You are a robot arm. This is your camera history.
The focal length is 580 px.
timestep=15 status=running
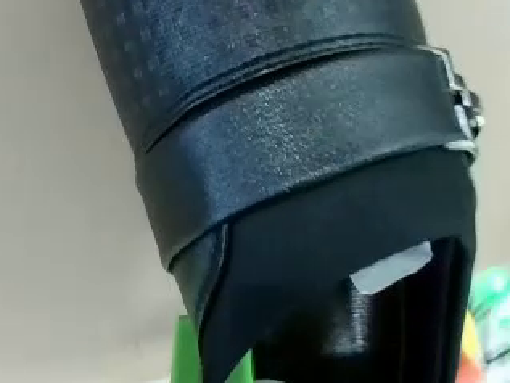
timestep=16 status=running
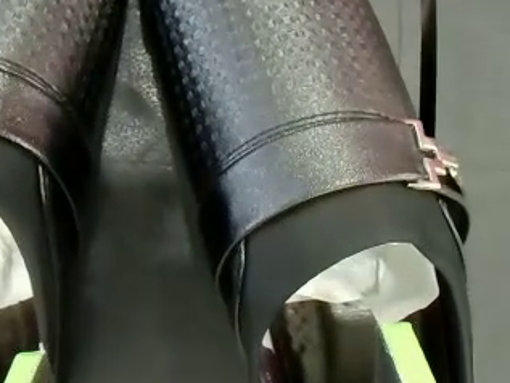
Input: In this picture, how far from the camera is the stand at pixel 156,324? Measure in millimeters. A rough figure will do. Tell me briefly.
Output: About 241 millimetres from the camera.
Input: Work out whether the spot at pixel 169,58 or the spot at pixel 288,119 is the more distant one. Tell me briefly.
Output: The spot at pixel 169,58 sits farther back.
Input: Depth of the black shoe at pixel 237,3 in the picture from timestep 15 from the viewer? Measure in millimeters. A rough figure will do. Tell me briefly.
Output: I'd say 104 millimetres.
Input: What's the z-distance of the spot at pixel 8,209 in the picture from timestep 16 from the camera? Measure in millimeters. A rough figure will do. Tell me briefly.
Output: 136 millimetres.
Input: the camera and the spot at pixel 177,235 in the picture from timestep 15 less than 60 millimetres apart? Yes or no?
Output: no
